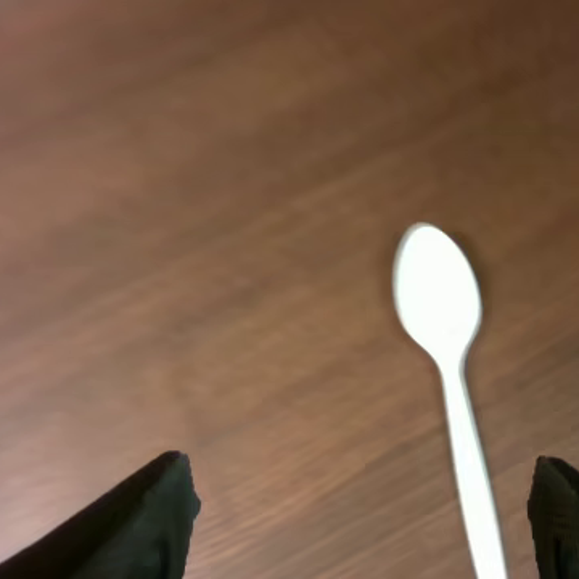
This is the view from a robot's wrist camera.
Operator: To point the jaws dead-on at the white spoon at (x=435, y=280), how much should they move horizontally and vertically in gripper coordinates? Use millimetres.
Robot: Right by 35 millimetres, down by 31 millimetres
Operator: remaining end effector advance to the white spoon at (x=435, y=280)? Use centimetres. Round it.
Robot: Roughly 16 centimetres
